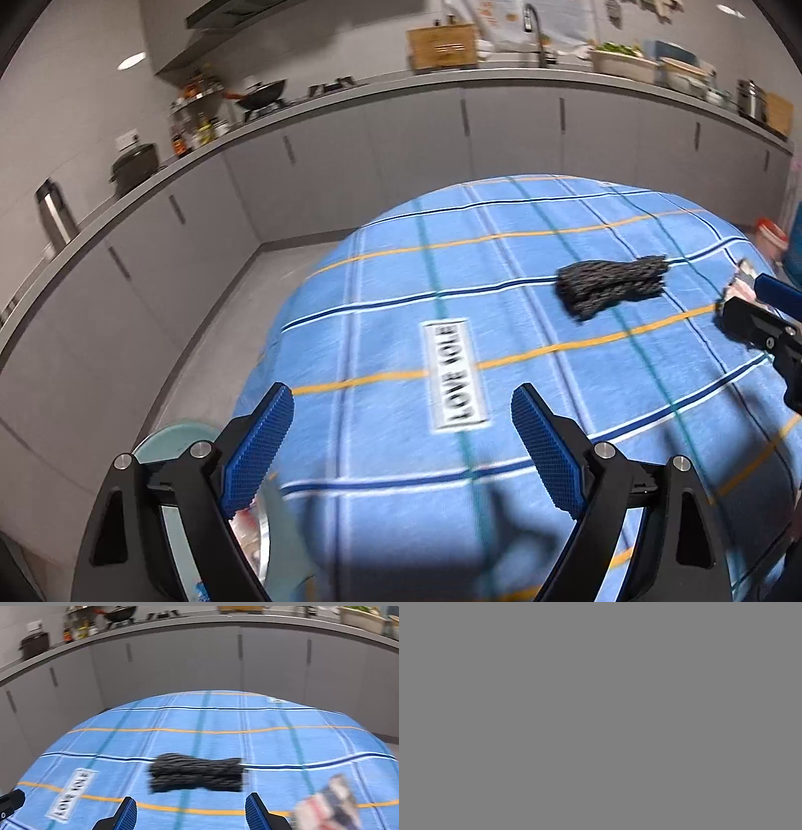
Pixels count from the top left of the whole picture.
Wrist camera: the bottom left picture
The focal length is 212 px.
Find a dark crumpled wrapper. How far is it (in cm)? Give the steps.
Position in the image: (196, 775)
Edges: (148, 773), (243, 772)
Size in pixels = sqrt((243 - 148)**2 + (773 - 772)**2) = 95 px
Physical size ~ 11.3 cm
Depth = focal length * physical size / size in pixels = 212 * 11.3 / 95 = 25.2 cm
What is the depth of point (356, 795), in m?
0.191
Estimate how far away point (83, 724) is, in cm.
41.4
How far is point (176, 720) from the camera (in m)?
0.394
